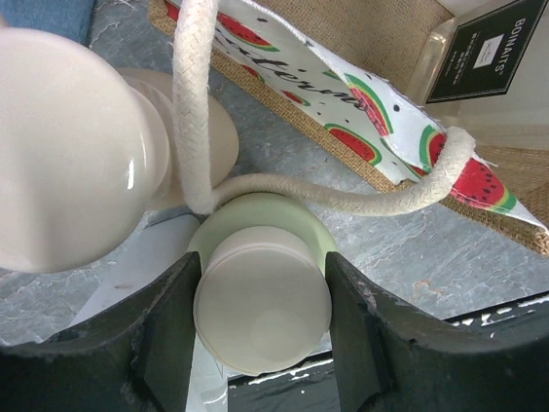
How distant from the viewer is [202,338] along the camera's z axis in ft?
0.404

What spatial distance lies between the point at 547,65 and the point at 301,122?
149 millimetres

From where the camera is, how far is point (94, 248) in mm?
77

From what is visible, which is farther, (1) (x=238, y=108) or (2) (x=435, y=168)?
(1) (x=238, y=108)

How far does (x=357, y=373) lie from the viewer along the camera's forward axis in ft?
0.318

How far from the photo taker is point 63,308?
0.288 metres

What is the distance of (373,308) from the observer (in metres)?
0.091

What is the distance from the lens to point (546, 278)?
33.3 centimetres

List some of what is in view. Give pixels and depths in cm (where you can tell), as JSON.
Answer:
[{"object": "rope handle", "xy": [195, 96]}, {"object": "beige bottle", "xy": [260, 300], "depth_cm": 12.3}]

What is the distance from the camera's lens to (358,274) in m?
0.119

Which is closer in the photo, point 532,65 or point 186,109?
point 186,109

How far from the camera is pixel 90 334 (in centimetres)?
7.4

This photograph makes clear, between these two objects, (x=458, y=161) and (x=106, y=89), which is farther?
(x=458, y=161)

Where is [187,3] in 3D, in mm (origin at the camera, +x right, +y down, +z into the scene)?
(-24, -56, 104)

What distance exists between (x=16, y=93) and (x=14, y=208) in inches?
0.86

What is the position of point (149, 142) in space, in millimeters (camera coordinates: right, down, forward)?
(-25, -13, 76)

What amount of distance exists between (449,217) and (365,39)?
154mm

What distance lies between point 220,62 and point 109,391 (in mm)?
238
